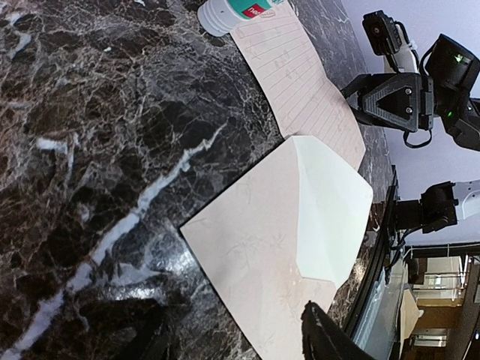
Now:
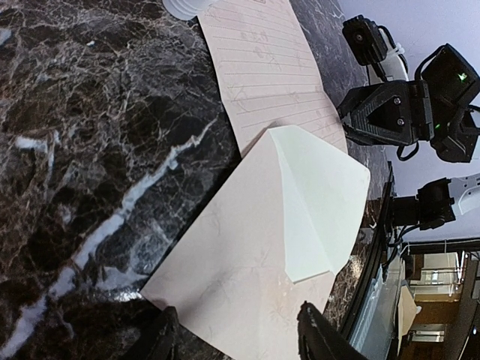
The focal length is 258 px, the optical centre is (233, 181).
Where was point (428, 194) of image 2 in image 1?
[431, 198]
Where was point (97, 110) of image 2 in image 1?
[114, 114]
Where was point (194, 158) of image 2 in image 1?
[205, 161]
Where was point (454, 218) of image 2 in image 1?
[456, 222]
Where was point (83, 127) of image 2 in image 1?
[101, 130]
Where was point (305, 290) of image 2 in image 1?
[311, 289]
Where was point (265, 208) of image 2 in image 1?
[272, 209]
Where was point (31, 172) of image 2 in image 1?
[51, 172]
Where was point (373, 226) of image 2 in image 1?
[377, 229]
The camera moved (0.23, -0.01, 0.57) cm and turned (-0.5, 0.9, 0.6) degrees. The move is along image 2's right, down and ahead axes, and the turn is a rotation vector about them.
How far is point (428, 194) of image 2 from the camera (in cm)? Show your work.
In image 1: (431, 198)
Lens distortion: too large to triangulate
Depth ≈ 40.8 cm
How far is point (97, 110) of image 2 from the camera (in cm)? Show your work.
In image 1: (114, 114)
Lens distortion: too large to triangulate
Depth ≈ 8.2 cm
